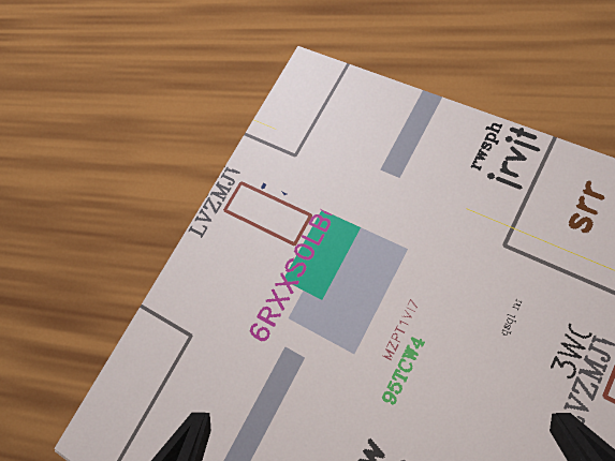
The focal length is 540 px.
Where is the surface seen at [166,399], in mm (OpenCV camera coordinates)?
(-44, 52, 169)

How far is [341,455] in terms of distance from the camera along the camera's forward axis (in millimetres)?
154

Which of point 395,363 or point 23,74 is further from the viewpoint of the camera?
point 23,74

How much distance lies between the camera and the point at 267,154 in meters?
0.189

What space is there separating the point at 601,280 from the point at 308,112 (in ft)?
0.352

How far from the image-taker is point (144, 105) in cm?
22.5

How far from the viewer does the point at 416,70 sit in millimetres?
204

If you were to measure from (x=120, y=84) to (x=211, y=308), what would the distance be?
114mm

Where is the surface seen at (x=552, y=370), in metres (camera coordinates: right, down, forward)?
(0.068, 0.039, 0.150)

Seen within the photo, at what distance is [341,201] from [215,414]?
77 millimetres

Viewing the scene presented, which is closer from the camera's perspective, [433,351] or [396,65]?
[433,351]

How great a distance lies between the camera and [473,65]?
7.86 inches

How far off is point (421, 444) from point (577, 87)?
0.133 metres

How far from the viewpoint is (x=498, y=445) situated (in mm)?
147

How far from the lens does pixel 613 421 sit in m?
0.143

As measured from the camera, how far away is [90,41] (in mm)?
242

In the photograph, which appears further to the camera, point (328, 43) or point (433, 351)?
point (328, 43)

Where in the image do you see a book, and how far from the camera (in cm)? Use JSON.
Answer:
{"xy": [391, 299], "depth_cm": 16.5}
